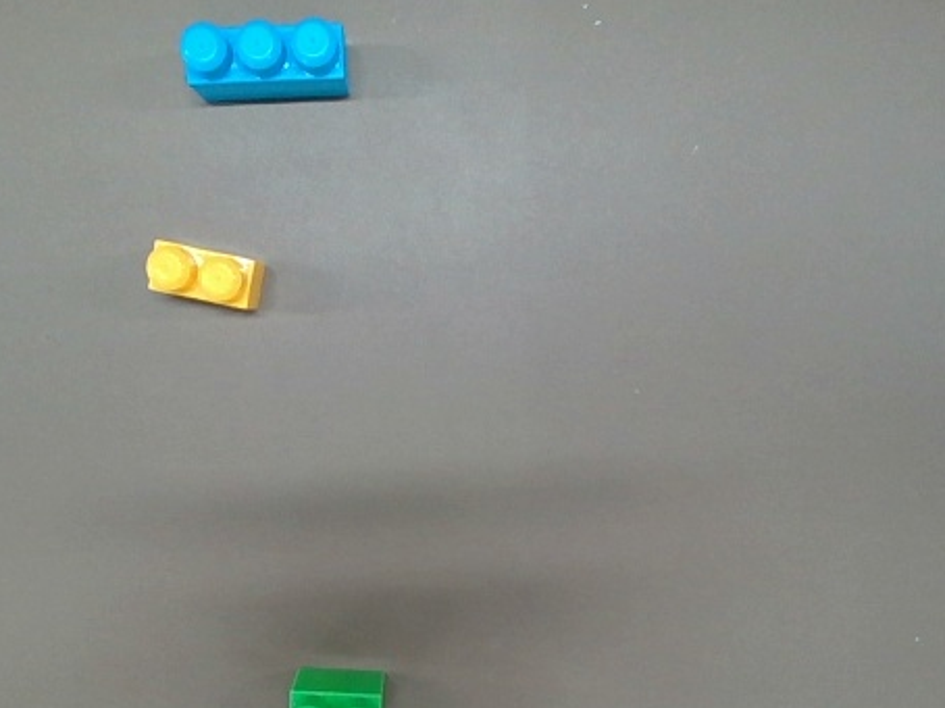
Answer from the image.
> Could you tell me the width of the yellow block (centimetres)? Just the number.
3.1
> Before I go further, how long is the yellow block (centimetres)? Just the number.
6.9
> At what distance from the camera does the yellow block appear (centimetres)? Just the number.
47.8
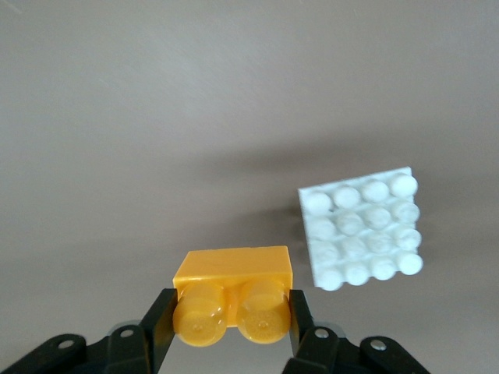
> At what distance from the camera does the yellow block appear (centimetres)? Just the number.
15.5
